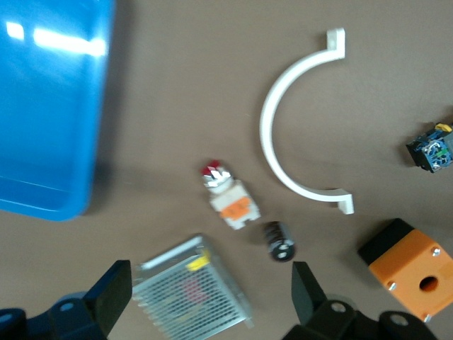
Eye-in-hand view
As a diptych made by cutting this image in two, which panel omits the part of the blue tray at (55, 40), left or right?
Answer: Right
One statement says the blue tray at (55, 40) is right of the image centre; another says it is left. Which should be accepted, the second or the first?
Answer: The second
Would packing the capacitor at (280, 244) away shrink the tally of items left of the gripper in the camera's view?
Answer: No
